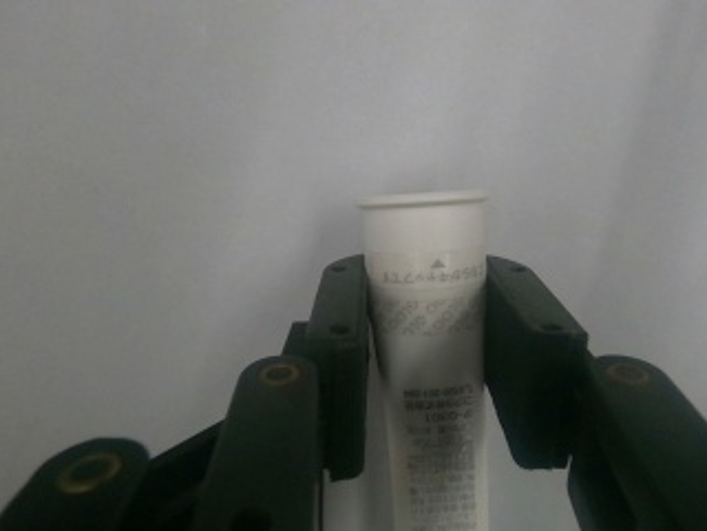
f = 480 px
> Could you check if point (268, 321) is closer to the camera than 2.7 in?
Nope
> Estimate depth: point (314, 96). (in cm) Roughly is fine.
I'd say 11 cm.
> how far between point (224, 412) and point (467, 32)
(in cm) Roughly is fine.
About 11 cm apart.
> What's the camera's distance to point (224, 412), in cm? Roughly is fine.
Maybe 12 cm.
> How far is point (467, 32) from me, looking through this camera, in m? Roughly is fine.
Point (467, 32) sits about 0.11 m away.
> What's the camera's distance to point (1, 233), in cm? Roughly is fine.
Estimated at 11 cm.
